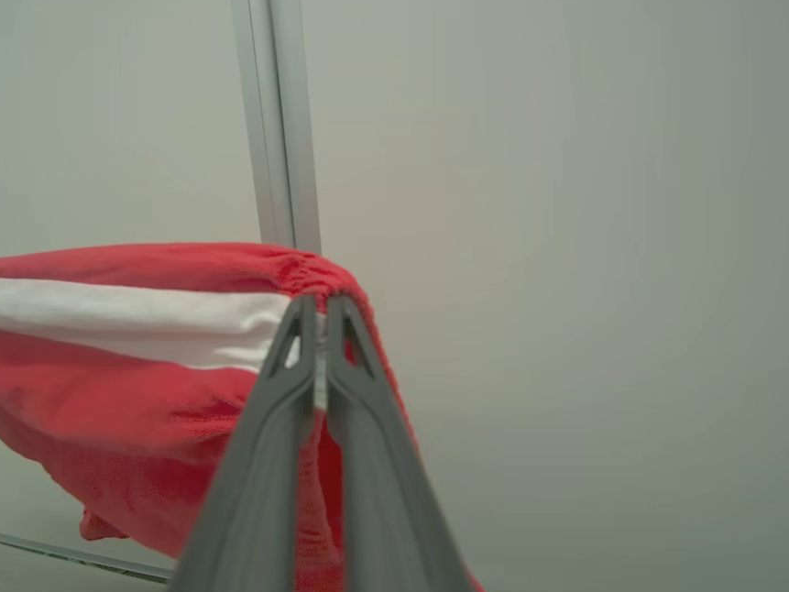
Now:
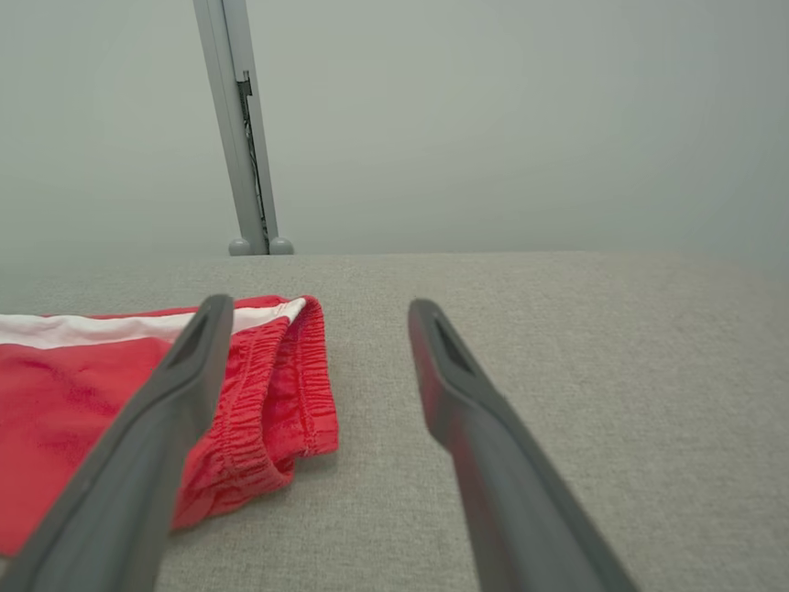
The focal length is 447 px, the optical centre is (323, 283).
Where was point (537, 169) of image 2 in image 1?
[678, 485]
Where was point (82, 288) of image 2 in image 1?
out of view
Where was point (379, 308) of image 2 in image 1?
out of view
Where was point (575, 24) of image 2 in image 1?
[729, 319]
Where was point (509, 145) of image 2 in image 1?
[638, 452]
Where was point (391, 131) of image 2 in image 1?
[473, 417]
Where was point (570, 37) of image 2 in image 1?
[723, 334]
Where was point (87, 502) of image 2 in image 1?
on the gripper
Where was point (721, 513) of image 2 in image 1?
out of view
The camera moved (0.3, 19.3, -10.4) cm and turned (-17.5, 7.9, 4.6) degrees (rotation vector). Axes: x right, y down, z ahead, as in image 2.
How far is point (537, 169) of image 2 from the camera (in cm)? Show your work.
In image 1: (678, 485)
Lens distortion: too large to triangulate
Depth ≈ 62.3 cm
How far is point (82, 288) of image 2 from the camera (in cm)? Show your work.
In image 1: out of view, so can't triangulate
Depth ≈ 41.5 cm
